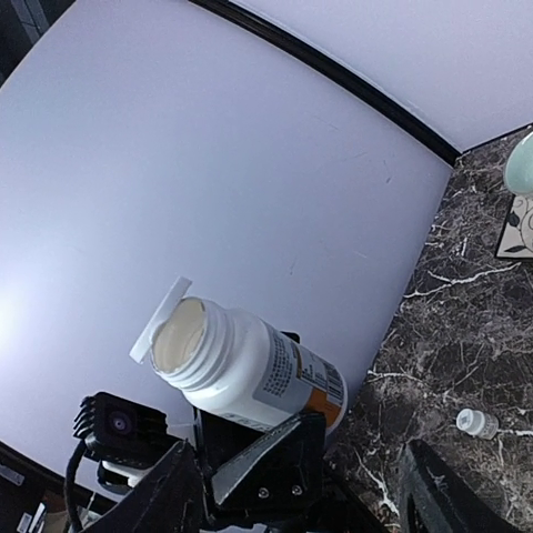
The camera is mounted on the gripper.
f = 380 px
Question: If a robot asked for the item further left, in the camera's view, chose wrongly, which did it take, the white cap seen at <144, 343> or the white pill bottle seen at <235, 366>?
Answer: the white pill bottle

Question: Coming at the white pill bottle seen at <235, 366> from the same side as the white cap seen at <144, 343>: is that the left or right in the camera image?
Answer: left

